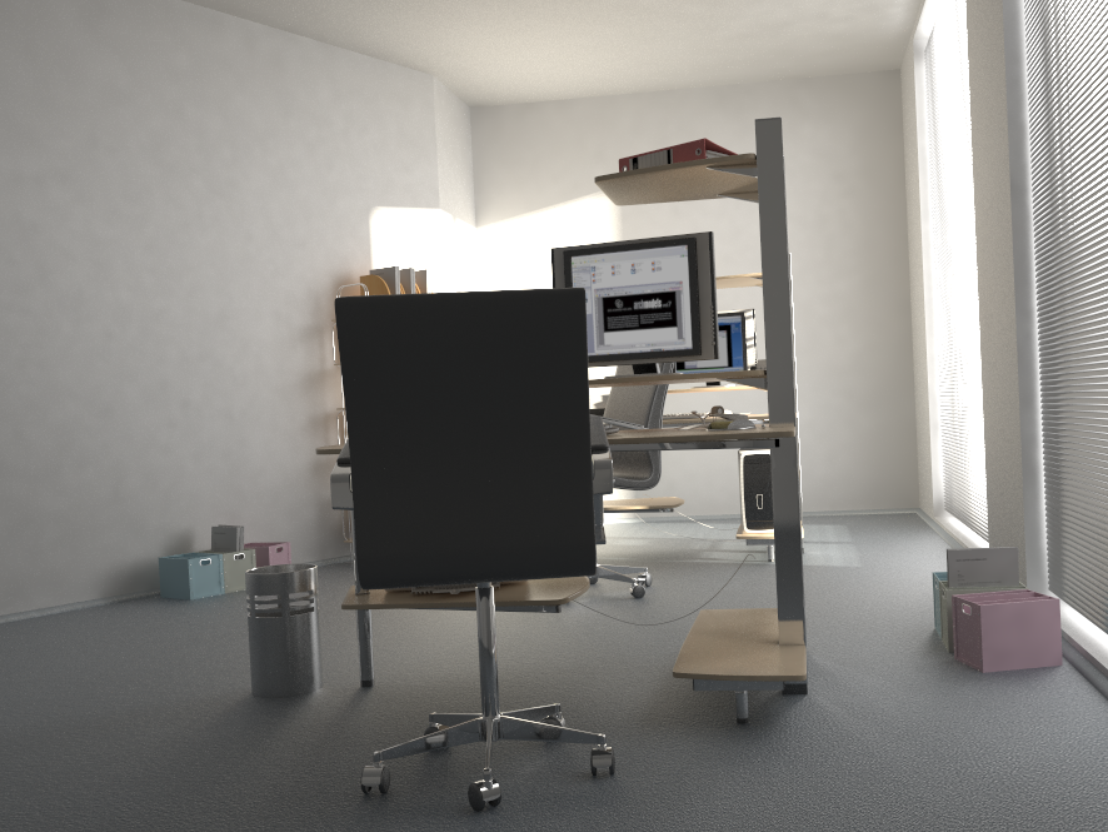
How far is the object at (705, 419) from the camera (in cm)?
319.2
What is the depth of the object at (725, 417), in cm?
310.7
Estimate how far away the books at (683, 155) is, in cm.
330.2
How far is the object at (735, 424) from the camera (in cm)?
291.0
